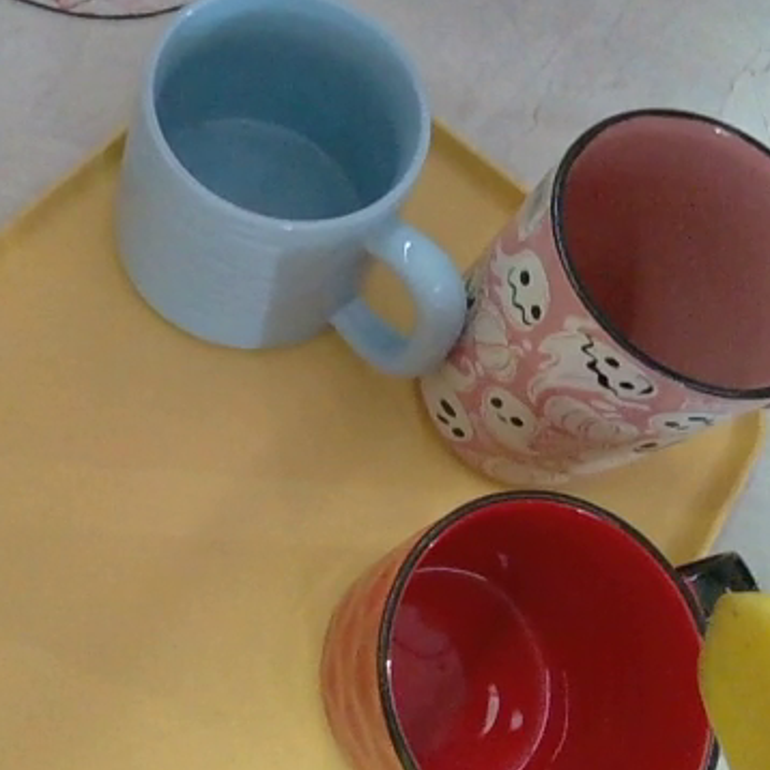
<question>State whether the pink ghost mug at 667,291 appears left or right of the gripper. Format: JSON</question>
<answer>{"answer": "right"}</answer>
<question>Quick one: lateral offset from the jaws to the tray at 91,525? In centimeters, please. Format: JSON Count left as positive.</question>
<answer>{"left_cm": 6}</answer>
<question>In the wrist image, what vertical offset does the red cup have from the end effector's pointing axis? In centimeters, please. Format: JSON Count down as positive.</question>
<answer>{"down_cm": 15}</answer>
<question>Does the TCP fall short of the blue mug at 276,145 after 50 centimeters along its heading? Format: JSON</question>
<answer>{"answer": false}</answer>
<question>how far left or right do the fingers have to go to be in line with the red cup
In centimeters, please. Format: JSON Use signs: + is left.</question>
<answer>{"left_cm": -8}</answer>
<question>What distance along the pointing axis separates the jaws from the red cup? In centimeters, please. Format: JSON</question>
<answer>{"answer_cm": 13}</answer>
